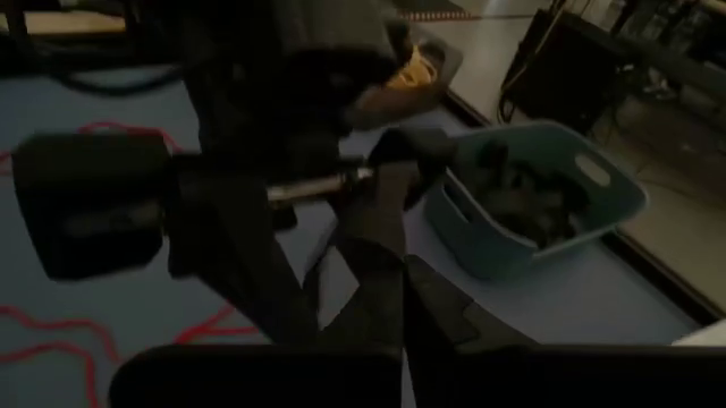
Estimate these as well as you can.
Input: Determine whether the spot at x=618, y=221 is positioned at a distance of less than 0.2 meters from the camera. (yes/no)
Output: no
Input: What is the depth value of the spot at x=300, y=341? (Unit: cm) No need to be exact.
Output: Approximately 12 centimeters.
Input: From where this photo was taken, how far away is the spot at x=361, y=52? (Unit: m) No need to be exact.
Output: Roughly 0.13 meters from the viewpoint.
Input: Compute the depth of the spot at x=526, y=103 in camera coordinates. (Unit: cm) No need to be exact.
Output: Roughly 227 centimeters from the viewpoint.
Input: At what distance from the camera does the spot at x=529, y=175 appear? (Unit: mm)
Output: Around 426 millimeters.
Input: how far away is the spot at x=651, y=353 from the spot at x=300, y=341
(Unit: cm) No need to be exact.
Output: Roughly 11 centimeters.
